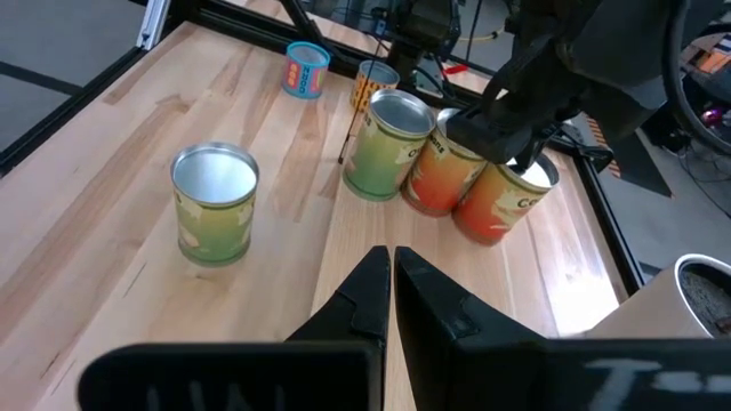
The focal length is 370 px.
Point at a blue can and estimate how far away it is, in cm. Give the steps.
Pixel: (308, 57)
Edge pixels: (301, 98), (310, 43)
Size in pixels = sqrt((310 - 301)**2 + (98 - 43)**2) = 56 px
Real size ~ 8.1 cm
Distance = focal length * real size / size in pixels = 370 * 8.1 / 56 = 53.5 cm
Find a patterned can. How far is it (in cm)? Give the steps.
Pixel: (448, 167)
Edge pixels: (421, 152), (474, 178)
Size in pixels = sqrt((474 - 421)**2 + (178 - 152)**2) = 59 px
Real size ~ 6.0 cm
Distance = focal length * real size / size in pixels = 370 * 6.0 / 59 = 37.6 cm
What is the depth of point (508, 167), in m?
0.356
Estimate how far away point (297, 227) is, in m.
0.405
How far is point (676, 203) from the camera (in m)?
2.394
